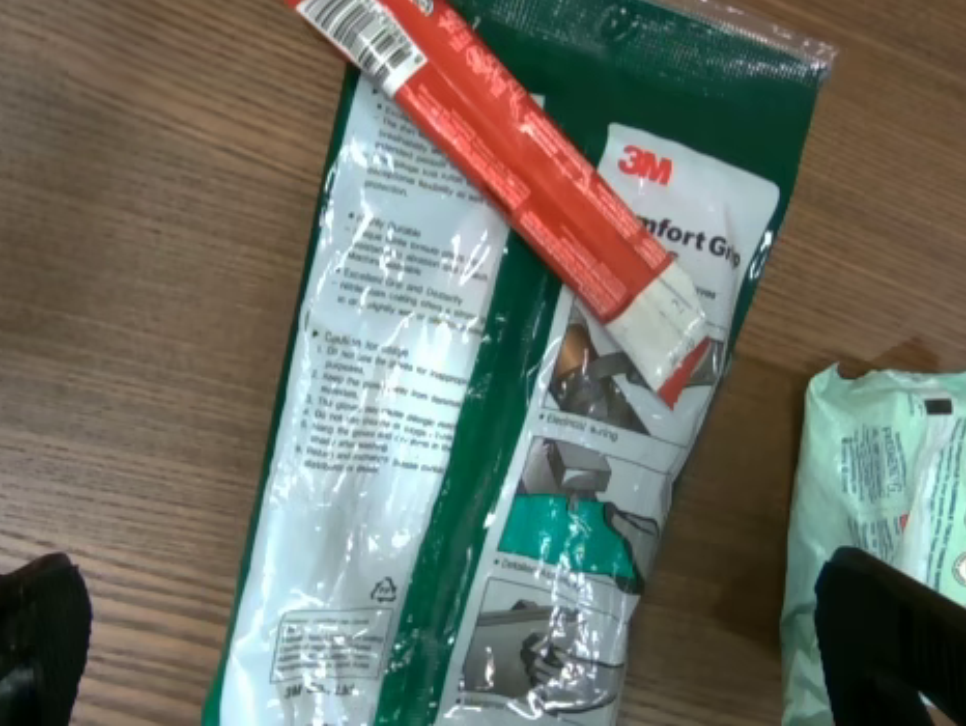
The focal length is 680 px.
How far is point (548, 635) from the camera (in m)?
0.209
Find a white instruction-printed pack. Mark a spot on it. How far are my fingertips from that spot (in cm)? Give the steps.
Where the fingertips would meet: pixel (461, 591), depth ≈ 9.5 cm
White instruction-printed pack: pixel (481, 447), depth ≈ 20.0 cm
Ahead = object depth - fingertip depth = 20.0 - 9.5 = 10.5 cm
Right of the fingertips ≈ 0.5 cm
Down from the fingertips ≈ -0.6 cm
Distance = √(ahead² + right² + down²) = √(10.5² + 0.5² + (-0.6)²) = 10.5 cm
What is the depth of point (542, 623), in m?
0.209
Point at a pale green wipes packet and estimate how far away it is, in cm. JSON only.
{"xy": [896, 480], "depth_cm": 20.6}
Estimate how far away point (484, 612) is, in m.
0.208
